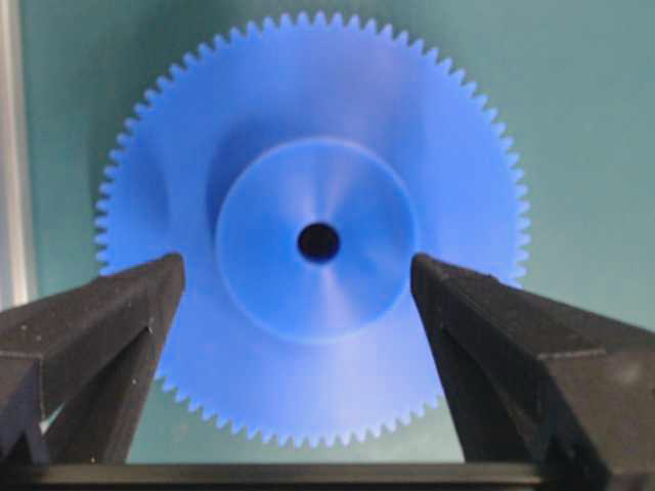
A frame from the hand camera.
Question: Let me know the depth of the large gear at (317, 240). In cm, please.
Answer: 18.5 centimetres.

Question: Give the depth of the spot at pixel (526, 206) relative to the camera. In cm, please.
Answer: 18.6 centimetres.

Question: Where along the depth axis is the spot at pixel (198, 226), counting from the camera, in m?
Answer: 0.182 metres.

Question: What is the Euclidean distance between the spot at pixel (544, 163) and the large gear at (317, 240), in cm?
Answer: 7.0 centimetres.

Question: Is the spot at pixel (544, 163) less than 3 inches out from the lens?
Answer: No.

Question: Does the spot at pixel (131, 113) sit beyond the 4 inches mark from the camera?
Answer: Yes.

